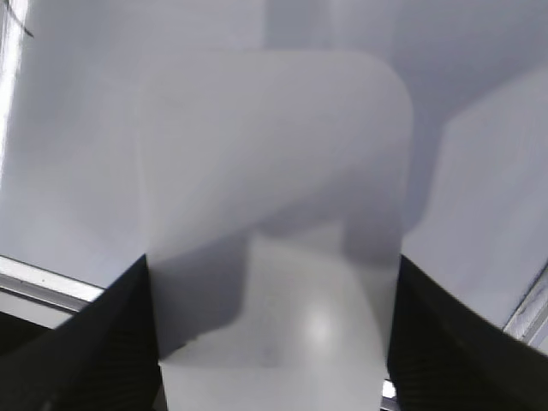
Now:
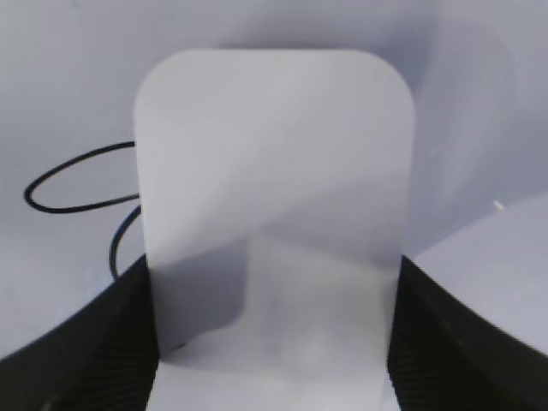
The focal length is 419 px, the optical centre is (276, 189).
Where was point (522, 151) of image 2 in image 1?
out of view
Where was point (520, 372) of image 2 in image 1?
on the gripper
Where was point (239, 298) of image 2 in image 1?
moved
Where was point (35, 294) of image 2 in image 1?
out of view
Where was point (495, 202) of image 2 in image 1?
out of view
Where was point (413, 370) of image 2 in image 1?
on the gripper
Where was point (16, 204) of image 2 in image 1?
out of view
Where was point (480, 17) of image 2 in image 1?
out of view
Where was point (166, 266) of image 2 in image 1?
moved
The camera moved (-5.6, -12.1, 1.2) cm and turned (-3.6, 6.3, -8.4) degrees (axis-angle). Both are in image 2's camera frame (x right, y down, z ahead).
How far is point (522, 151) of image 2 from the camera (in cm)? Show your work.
Match in image 1: out of view, so can't triangulate
Depth by eye ≈ 11.7 cm
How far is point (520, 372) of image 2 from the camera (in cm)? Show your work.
Match in image 1: it moves with the camera, so can't triangulate
Depth by eye ≈ 6.6 cm
